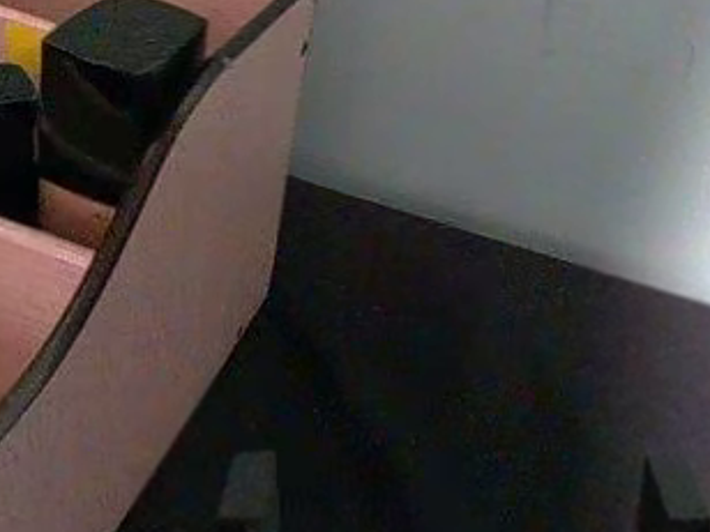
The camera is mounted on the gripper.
What distance is the surface at column 674, row 431 from the camera at? No need to be exact. Don't use digits. three hundred fifty-two millimetres
In this picture, how far from the camera is the surface at column 625, row 63? No need to be exact. Don't use digits. three hundred seventy-five millimetres
camera to the surface at column 374, row 42 distance pls
No need to be exact. Don't use digits. three hundred ninety-nine millimetres
Distance of the surface at column 104, row 477 from the lens? No need to be exact. Don't use digits. two hundred fifty-seven millimetres
